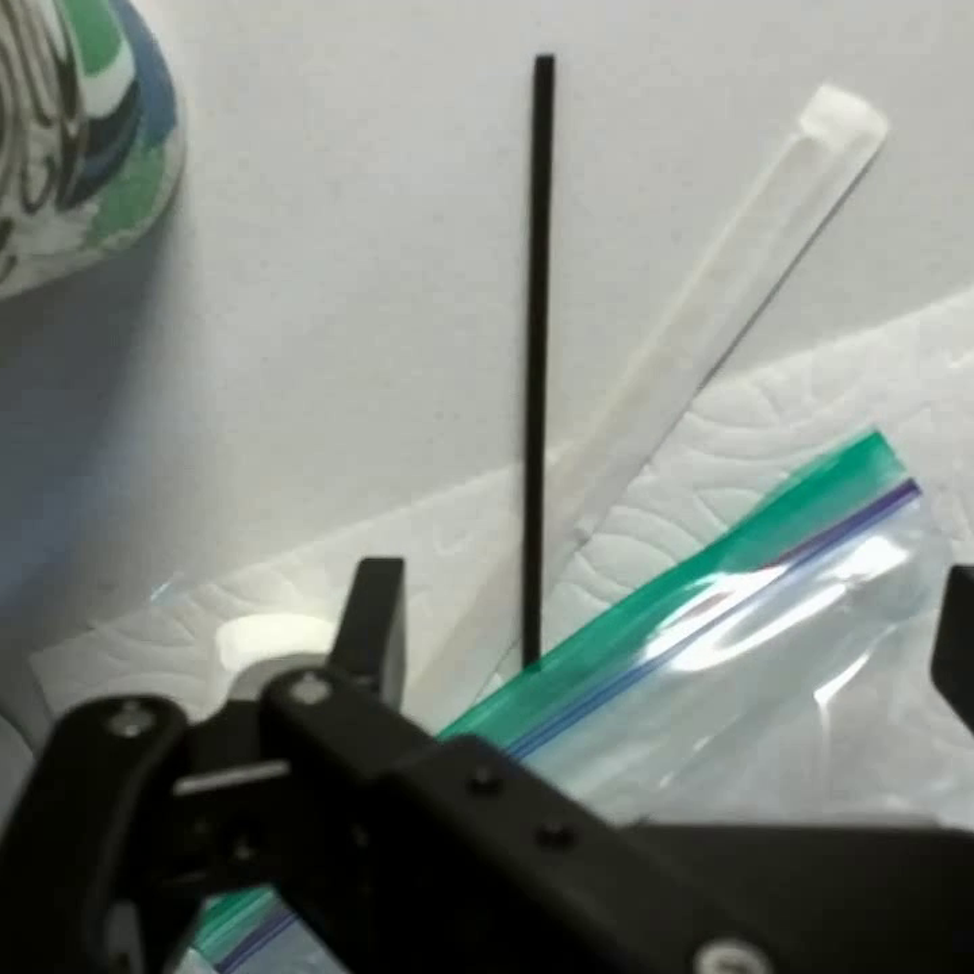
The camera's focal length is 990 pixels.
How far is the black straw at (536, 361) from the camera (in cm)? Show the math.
Real span: about 12.1 cm
Opposite edges: (530, 664), (544, 55)
Span in the image = sqrt((544 - 530)^2 + (664 - 55)^2) = 609 px
Distance = focal length * real span / span in the image = 990 * 12.1 / 609 = 19.7 cm
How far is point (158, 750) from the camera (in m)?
0.102
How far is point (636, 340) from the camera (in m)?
0.194
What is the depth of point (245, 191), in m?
0.194
